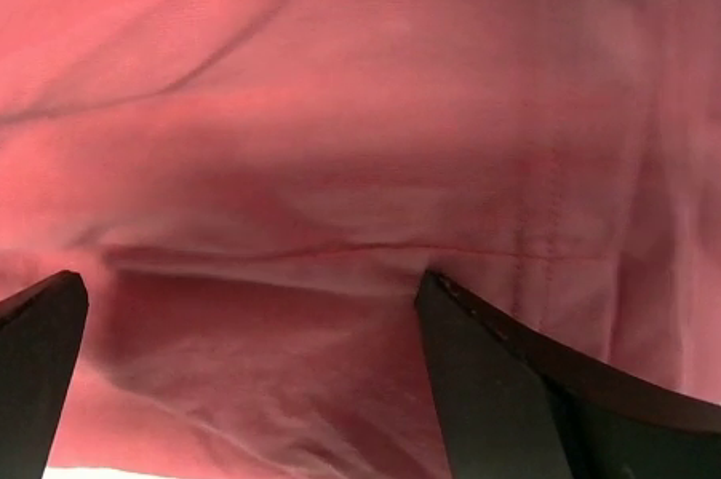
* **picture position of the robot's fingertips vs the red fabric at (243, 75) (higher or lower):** lower
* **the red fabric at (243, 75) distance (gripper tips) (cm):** 5.0
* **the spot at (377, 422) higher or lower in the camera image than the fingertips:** lower
